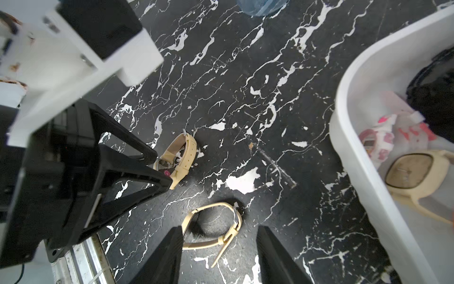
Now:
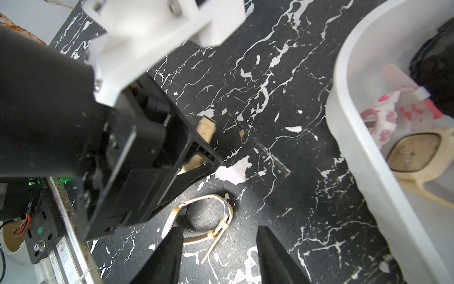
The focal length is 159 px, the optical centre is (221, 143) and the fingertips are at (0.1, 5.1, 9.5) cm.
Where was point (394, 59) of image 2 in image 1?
[393, 83]
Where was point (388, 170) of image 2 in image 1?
[383, 186]
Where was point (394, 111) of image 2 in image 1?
[391, 132]
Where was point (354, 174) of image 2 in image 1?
[355, 188]
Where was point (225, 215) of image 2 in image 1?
[235, 222]
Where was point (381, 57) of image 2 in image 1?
[382, 81]
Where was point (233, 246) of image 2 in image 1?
[241, 252]
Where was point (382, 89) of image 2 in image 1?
[382, 111]
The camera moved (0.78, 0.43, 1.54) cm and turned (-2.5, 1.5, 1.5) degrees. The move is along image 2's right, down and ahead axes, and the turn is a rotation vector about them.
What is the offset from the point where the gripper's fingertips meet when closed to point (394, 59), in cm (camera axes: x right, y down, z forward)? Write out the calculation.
Match in image 1: (393, 83)
Lens distortion: small
Corrected for the turn = (393, 83) rotated by (2.5, -1.5, -1.5) degrees = (385, 72)
Disparity in y = 72 - 59 = 13 px
Pixels from centre = 72 - 143 = -71 px
Depth = (focal length × move down - pixels from centre × move ahead) / disparity = (159 × 0.43 - (-71) × 1.54) / 13 = (68.37 - (-109.34)) / 13 = 177.71 / 13 = 13.7 cm
Right of the camera ≈ 15.0 cm
Down from the camera ≈ -6.7 cm
From the fingertips = (right, down, depth) - fingertips = (15.0, -6.7, 13.7) - (0.1, 5.1, 9.5) = (14.9, -11.8, 4.2) cm
Is that point where the fingertips would close? no
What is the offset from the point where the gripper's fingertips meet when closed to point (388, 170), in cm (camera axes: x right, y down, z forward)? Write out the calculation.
Match in image 1: (383, 186)
Lens distortion: small
Corrected for the turn = (383, 186) rotated by (2.5, -1.5, -1.5) degrees = (374, 174)
Disparity in x = 374 - 388 = -14 px
Pixels from centre = 374 - 221 = 153 px
Depth = (focal length × move right - pixels from centre × move ahead) / disparity = (159 × 0.78 - 153 × 1.54) / (-14) = (124.02 - 235.62) / (-14) = -111.6 / (-14) = 8.0 cm
Right of the camera = (x - centre x) × depth / focal length = (388 - 221) × 8.0 / 159 = 8.4 cm
Down from the camera = (y - centre y) × depth / focal length = (170 - 143) × 8.0 / 159 = 1.4 cm
From the fingertips = (right, down, depth) - fingertips = (8.4, 1.4, 8.0) - (0.1, 5.1, 9.5) = (8.3, -3.7, -1.5) cm
Is that point where the fingertips would close? no
